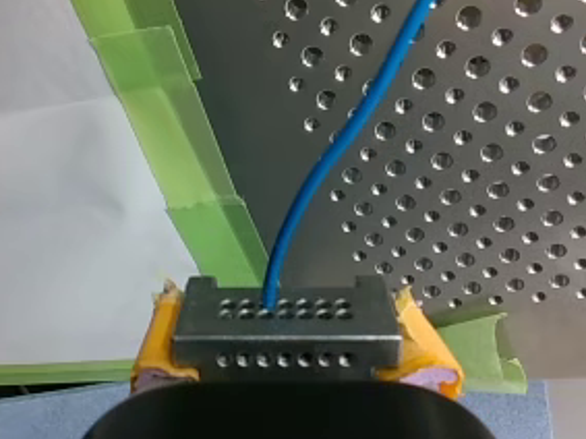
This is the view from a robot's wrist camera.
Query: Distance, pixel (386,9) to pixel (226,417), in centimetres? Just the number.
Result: 19.1
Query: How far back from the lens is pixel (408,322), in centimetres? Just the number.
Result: 11.9
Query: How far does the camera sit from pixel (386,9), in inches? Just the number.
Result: 9.3
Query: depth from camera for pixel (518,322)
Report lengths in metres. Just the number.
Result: 0.334
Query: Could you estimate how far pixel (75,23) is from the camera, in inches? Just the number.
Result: 10.5
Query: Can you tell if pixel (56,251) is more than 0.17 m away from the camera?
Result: Yes
